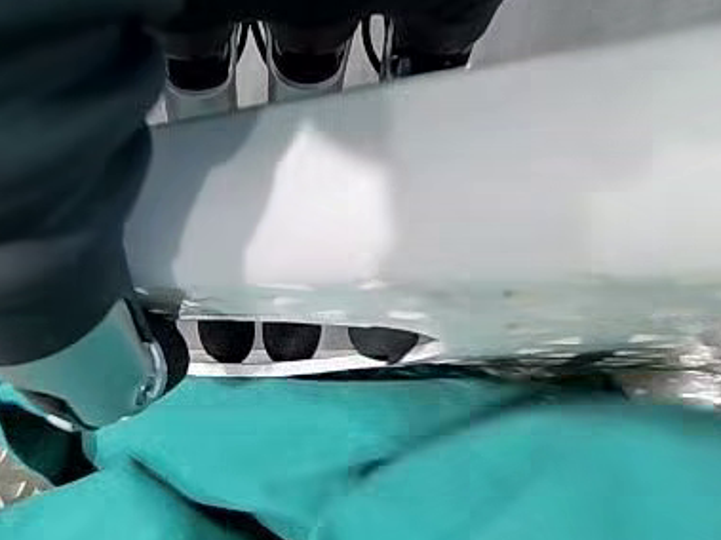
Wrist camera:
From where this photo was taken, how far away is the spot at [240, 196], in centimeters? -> 7.5 cm
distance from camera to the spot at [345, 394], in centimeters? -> 12.0 cm
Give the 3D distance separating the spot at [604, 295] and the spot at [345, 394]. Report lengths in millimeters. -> 57 mm
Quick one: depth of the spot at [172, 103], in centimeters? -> 11.2 cm
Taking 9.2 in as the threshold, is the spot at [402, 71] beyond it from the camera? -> no
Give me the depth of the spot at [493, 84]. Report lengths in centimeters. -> 7.0 cm
